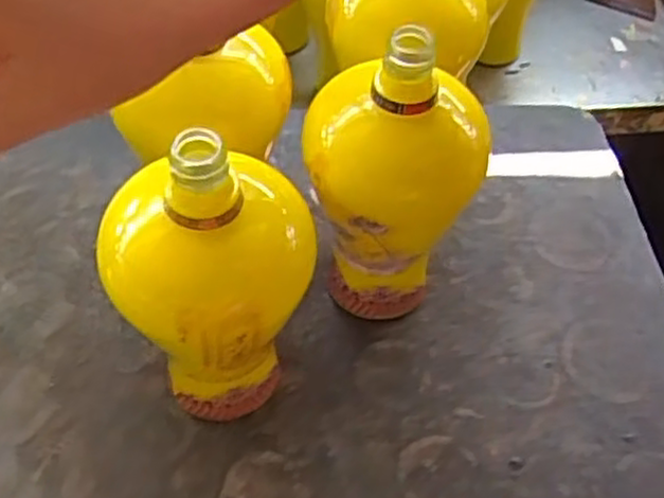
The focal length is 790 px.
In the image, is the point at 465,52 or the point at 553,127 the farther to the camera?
the point at 553,127

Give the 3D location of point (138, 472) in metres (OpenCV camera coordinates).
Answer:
(-0.116, 0.134, 0.480)

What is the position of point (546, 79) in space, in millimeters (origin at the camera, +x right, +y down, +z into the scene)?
(257, -202, 938)

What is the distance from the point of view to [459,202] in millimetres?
438

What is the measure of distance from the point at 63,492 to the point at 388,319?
0.230 metres

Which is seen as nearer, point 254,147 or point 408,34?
point 408,34

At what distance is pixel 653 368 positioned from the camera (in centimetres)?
53.1

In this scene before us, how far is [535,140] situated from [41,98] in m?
0.485

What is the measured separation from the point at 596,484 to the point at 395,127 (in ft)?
0.852

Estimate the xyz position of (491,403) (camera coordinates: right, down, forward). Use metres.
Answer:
(0.104, 0.100, 0.511)

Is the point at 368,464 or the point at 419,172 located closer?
the point at 419,172

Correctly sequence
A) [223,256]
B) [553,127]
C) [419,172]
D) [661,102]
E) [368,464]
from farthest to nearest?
[661,102], [553,127], [368,464], [419,172], [223,256]

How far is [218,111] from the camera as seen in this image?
17.31 inches

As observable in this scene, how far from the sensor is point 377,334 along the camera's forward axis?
0.540 metres

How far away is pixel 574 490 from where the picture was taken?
1.592ft

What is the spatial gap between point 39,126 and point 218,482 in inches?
11.39

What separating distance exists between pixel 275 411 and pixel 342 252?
10.9 centimetres

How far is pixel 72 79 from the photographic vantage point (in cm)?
24.3

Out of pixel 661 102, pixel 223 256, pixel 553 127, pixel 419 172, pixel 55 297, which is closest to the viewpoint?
pixel 223 256

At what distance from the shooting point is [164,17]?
0.785 feet

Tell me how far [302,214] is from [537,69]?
62.5cm

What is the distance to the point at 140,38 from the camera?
241mm

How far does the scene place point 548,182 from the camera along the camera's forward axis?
630 millimetres
